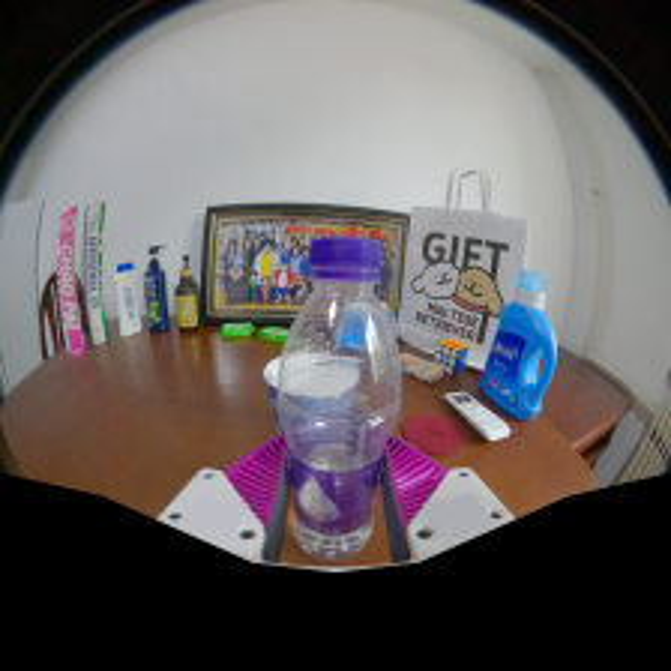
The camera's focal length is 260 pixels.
the white paper gift bag at (468, 277) camera distance:
0.504m
the blue spray bottle at (522, 351) depth (from camera):
0.346m
the blue-capped bottle at (154, 292) camera range:
0.565m
the spot at pixel (435, 336) depth (from camera):
0.586m
true distance the dark brown bottle at (187, 295) to the blue spray bottle at (522, 351):
0.747m
z offset the spot at pixel (313, 220) from the dark brown bottle at (187, 295):
0.093m
